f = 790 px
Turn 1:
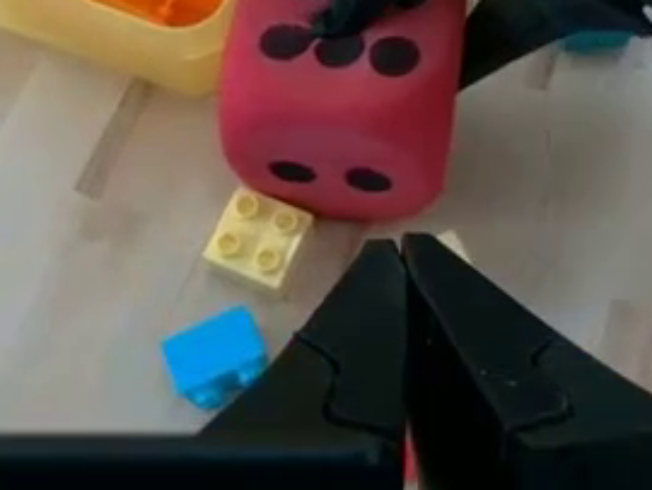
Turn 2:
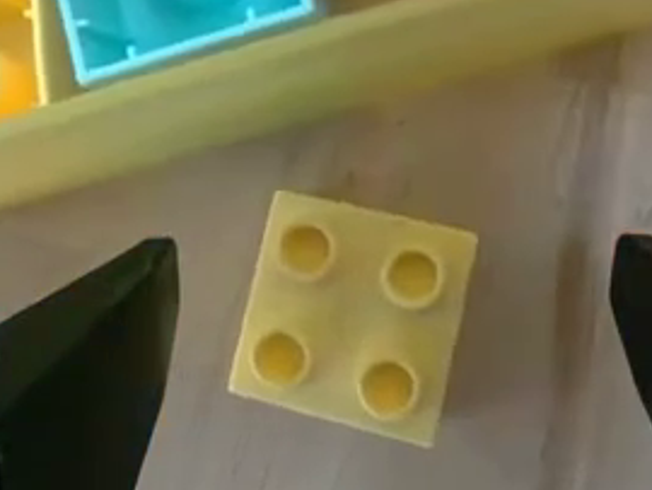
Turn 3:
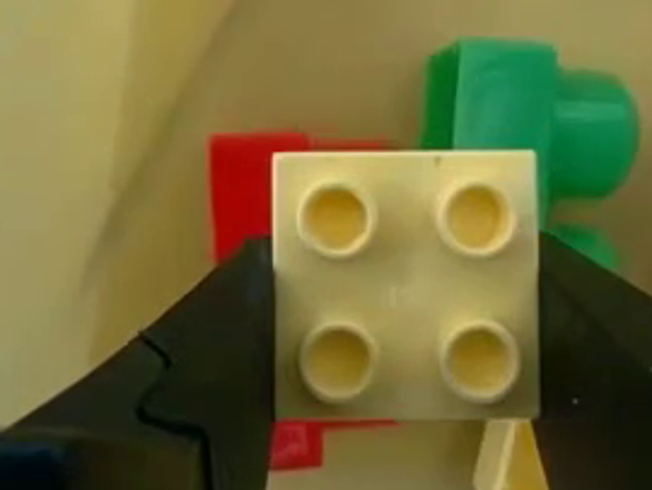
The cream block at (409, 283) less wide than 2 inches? yep
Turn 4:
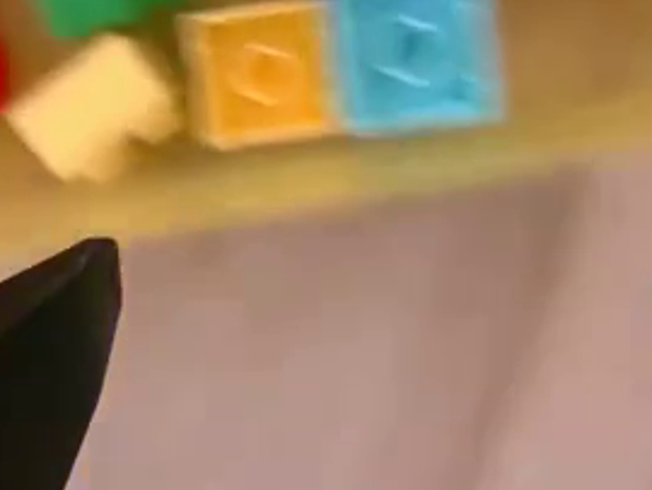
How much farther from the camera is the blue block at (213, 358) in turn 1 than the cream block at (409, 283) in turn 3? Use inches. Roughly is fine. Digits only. 7
